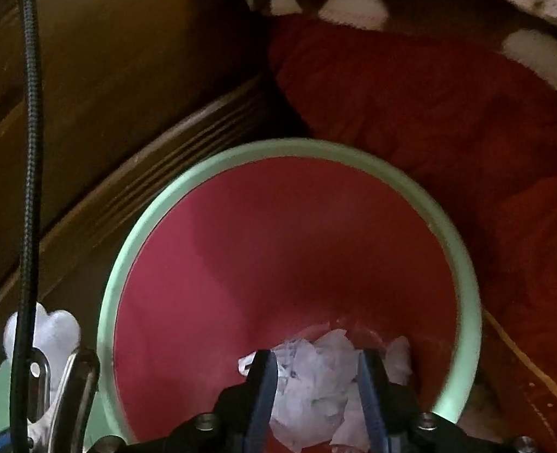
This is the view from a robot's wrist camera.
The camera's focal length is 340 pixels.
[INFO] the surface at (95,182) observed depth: 8.5 in
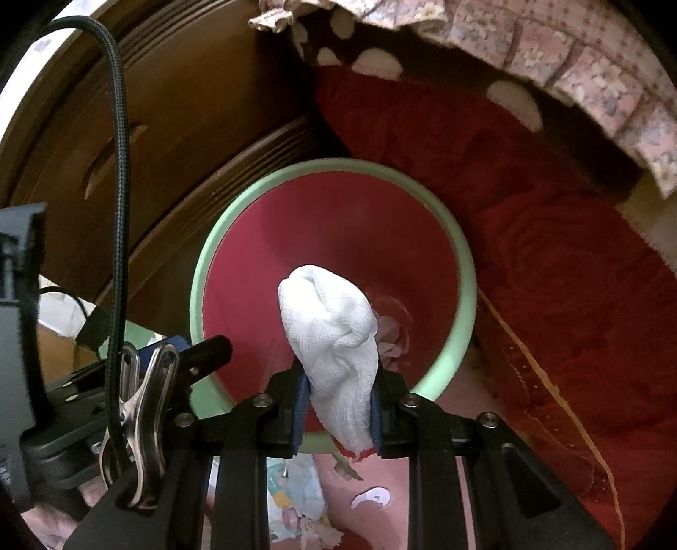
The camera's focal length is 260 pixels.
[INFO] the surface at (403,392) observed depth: 3.4 in
